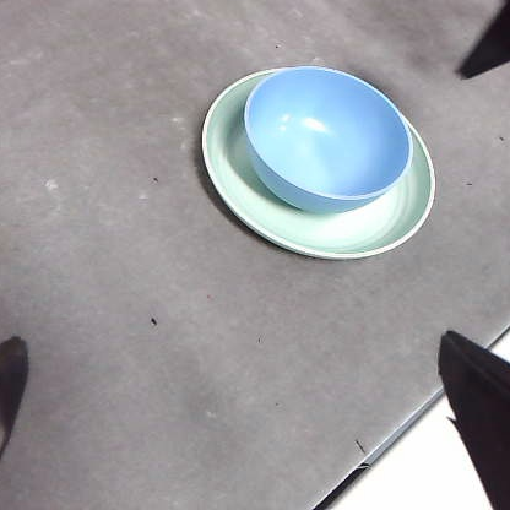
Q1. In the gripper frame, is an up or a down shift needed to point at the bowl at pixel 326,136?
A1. down

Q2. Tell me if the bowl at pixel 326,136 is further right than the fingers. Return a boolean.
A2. True

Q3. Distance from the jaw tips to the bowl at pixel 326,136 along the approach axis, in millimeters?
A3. 385

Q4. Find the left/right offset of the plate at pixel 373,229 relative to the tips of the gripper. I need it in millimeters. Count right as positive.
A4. 111

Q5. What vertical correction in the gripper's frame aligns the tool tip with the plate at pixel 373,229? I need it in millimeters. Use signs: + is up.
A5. -99

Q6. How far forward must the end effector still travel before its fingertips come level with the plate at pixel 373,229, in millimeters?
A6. 318

